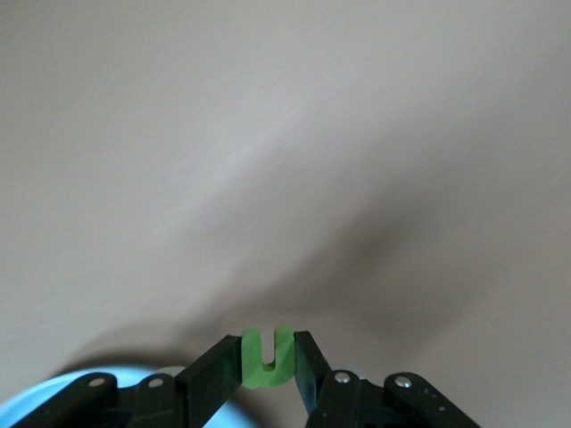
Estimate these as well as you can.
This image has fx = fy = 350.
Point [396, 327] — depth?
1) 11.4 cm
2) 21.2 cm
2
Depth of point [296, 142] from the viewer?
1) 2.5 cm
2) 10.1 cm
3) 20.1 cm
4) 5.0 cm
3
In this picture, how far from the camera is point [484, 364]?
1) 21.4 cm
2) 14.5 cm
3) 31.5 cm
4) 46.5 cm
1
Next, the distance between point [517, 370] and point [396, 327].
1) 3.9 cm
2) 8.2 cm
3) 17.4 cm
2
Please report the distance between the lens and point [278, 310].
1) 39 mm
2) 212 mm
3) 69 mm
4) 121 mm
2
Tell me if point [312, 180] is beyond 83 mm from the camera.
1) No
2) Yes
2
